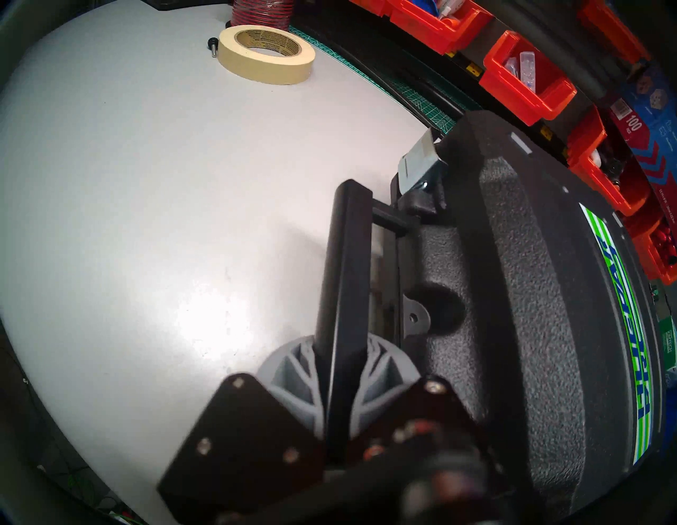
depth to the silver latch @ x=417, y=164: 163 mm
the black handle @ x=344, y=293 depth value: 109 mm
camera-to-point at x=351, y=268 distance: 116 mm
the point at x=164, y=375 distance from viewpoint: 121 mm
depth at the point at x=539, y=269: 101 mm
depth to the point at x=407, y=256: 136 mm
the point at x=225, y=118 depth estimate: 217 mm
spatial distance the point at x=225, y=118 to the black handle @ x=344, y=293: 208 mm
